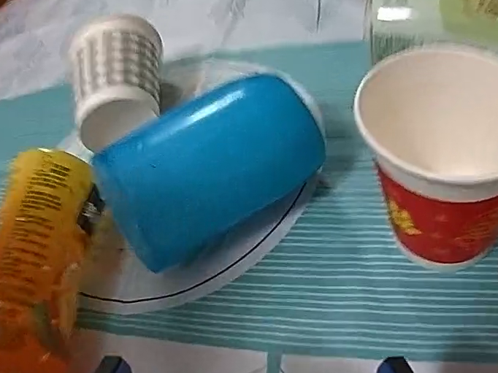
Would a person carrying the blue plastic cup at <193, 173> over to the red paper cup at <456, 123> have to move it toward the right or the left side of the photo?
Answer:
right
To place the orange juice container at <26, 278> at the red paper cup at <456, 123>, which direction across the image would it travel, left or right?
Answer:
right
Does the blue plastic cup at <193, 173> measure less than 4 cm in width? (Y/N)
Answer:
N
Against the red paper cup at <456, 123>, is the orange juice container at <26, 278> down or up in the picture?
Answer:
down
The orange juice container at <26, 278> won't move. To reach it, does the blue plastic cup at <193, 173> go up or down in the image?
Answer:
down
